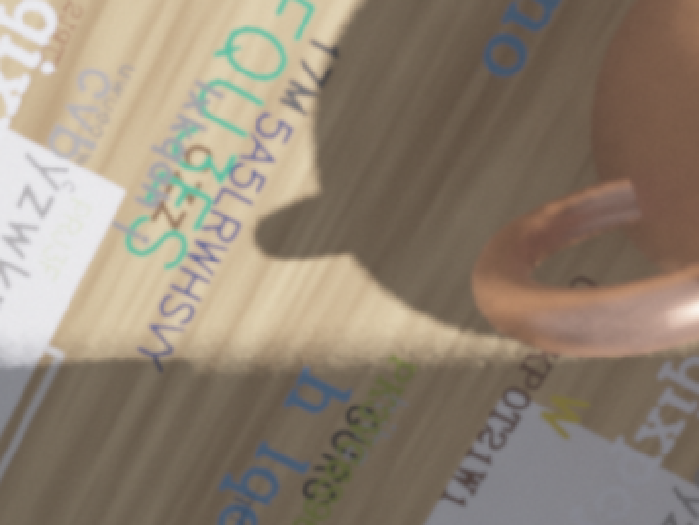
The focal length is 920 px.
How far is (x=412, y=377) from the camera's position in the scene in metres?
0.217

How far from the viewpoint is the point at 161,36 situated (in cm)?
19.5

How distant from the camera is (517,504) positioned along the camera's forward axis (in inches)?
8.92

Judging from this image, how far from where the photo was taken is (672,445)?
0.223m

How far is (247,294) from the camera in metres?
0.212
